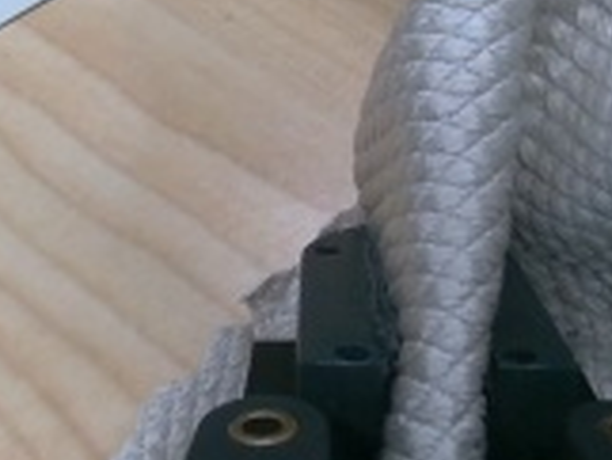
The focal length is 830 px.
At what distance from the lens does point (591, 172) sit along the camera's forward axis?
0.314ft

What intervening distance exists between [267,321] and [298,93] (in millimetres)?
47

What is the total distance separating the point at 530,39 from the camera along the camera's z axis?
9.5 centimetres

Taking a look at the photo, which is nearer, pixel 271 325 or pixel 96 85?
pixel 271 325

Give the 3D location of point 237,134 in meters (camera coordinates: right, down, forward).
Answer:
(-0.011, -0.016, 0.142)

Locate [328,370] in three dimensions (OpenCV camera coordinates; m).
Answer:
(0.002, 0.013, 0.077)

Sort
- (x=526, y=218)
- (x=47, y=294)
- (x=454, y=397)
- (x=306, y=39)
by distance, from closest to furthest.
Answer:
(x=454, y=397) < (x=526, y=218) < (x=47, y=294) < (x=306, y=39)

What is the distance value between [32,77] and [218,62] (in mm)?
33

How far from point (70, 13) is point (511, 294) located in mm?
105

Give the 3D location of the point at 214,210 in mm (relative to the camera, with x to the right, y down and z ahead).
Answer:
(-15, -3, 135)

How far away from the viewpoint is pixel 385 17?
15.4 centimetres

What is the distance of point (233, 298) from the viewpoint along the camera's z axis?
0.127 meters

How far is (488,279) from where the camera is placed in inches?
3.31

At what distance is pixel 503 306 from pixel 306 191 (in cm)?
5.6

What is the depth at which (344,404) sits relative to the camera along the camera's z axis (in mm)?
77

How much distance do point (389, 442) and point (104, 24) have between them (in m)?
0.106

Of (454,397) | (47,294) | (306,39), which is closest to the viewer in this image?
(454,397)

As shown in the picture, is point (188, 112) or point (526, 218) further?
point (188, 112)

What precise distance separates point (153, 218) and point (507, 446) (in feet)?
0.247

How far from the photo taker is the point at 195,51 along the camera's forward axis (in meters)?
0.151

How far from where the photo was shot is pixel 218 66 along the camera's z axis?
5.87 inches

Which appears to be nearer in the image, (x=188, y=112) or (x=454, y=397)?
(x=454, y=397)

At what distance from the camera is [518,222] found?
106mm
